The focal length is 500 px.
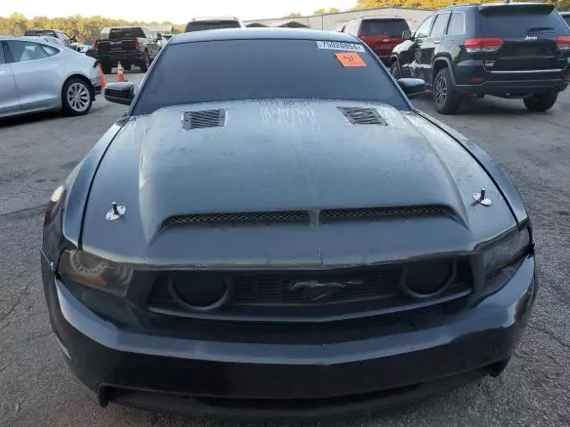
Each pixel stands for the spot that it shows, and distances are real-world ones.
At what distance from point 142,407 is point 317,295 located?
0.68 m

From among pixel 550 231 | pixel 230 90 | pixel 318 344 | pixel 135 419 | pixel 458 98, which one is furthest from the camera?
pixel 458 98

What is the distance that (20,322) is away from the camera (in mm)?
2719

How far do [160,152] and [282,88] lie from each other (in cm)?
113

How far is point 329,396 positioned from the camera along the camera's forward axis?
5.20ft

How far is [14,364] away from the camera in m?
2.37

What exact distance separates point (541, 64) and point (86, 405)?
317 inches

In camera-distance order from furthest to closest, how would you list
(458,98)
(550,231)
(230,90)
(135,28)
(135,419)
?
(135,28) → (458,98) → (550,231) → (230,90) → (135,419)

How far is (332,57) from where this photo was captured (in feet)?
10.9

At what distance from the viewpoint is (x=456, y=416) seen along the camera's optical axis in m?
1.97

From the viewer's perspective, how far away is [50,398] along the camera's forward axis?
7.02 ft

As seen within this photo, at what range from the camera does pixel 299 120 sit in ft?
8.23

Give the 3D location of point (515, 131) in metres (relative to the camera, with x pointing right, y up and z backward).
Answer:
(3.40, 1.22, -7.35)

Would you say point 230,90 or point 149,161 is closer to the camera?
point 149,161

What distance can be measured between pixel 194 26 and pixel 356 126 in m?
13.0

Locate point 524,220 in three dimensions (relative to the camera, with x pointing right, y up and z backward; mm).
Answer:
(906, -28, -1888)

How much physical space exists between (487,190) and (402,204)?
45 centimetres

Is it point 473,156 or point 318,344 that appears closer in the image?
point 318,344

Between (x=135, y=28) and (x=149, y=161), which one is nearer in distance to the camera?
(x=149, y=161)

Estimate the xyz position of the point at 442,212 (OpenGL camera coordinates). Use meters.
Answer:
(0.55, 0.01, -1.73)

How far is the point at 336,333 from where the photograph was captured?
159 centimetres

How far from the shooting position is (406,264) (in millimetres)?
1597

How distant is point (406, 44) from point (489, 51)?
12.2 feet
